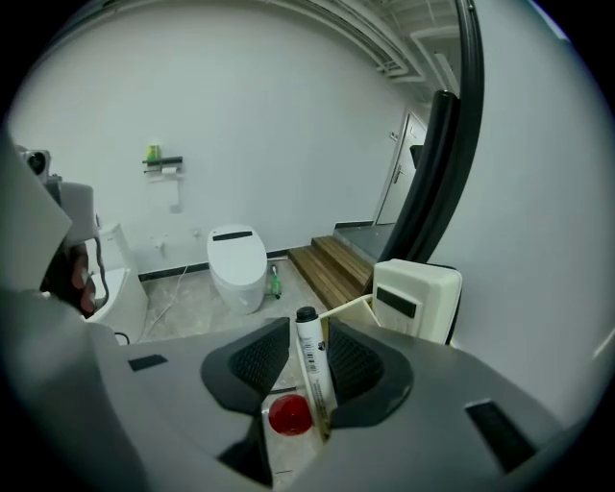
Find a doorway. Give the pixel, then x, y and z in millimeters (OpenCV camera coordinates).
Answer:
(399, 182), at (1529, -1048, 2083)

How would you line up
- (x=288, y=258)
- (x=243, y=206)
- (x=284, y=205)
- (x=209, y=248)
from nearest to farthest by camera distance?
1. (x=209, y=248)
2. (x=243, y=206)
3. (x=284, y=205)
4. (x=288, y=258)

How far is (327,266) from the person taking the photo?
154.0 centimetres

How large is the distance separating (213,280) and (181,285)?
1.852 feet

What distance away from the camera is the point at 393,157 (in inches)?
69.44

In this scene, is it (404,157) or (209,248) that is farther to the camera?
(404,157)

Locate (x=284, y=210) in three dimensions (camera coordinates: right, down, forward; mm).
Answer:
(-233, -344, 1445)

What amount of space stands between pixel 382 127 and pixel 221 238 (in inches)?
85.93

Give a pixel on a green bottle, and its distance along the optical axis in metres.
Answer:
[277, 282], 1.271 metres

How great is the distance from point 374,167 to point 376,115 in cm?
66.1

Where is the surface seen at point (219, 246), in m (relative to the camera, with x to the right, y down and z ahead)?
(-0.567, 0.011, 0.850)

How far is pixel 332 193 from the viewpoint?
1.617 meters

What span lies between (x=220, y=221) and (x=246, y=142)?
701 mm

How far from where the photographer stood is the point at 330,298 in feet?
3.916

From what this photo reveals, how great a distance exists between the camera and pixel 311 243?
1.831 m

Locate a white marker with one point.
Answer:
[313, 360]

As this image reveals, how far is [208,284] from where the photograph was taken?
1.127m

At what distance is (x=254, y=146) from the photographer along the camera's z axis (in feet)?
3.285

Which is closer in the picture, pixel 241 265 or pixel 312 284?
pixel 241 265

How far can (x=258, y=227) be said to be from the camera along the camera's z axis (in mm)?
1389

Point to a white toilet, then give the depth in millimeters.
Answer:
[238,265], 835 millimeters
